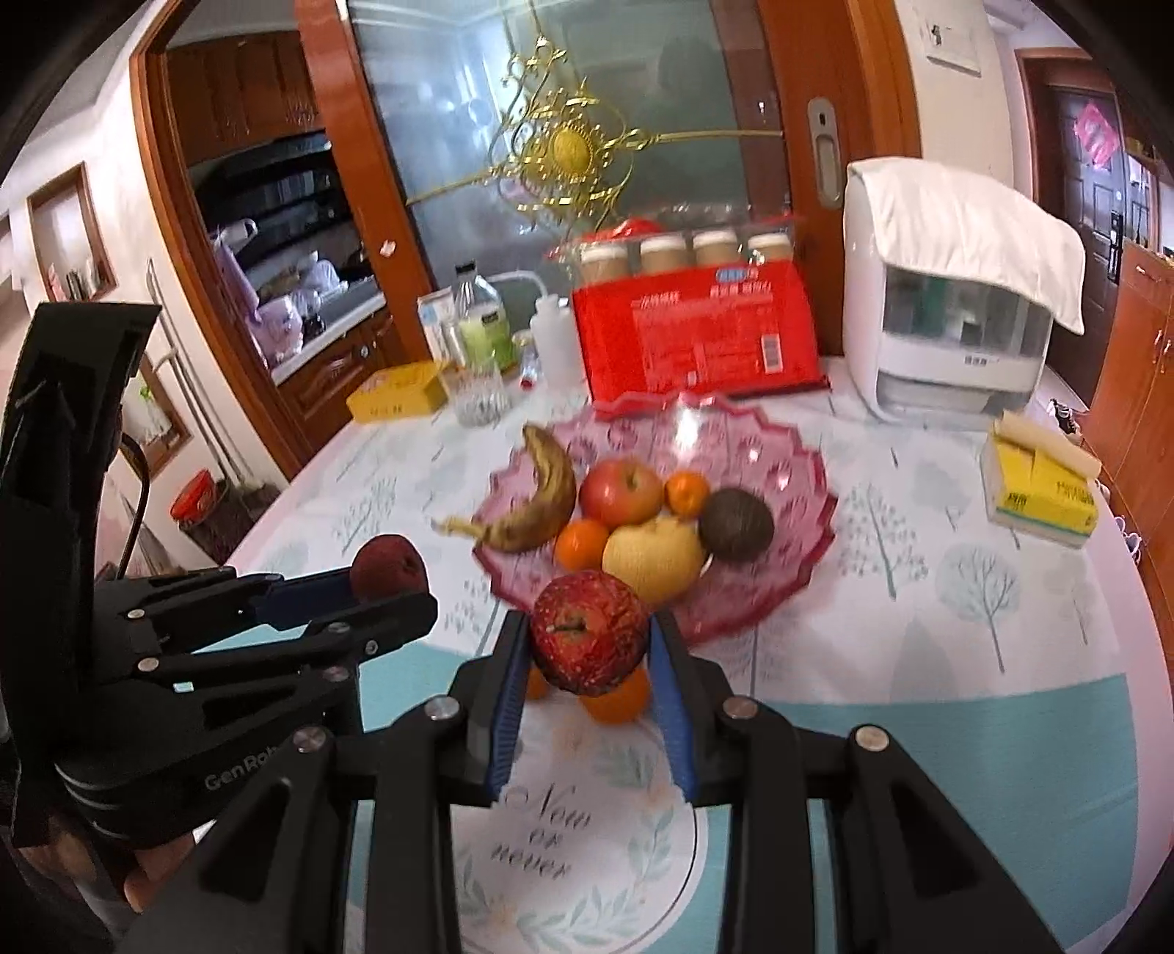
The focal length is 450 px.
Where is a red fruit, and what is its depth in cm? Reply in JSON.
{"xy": [588, 624], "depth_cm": 10.3}
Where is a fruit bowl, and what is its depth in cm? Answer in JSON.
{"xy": [719, 439], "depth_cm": 40.3}
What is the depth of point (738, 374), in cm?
47.9
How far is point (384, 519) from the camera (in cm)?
48.8
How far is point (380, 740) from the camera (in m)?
0.069
